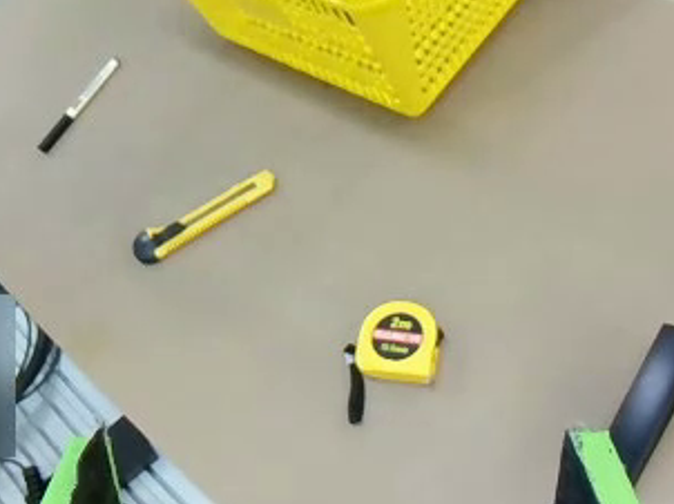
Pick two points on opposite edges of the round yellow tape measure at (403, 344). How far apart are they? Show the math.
Real span ≈ 7.4 cm
Edges: (351, 373), (437, 326)
Span in the image = √((437 - 351)² + (373 - 326)²) = 98 px
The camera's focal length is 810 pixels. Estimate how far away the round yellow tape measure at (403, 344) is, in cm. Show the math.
Depth = focal length · real span / span in the image = 810 · 7.4 / 98 = 61.2 cm
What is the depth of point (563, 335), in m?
0.568
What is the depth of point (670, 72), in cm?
66.2
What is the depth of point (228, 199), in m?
0.728
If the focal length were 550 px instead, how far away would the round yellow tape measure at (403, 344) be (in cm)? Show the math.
Depth = focal length · real span / span in the image = 550 · 7.4 / 98 = 41.5 cm
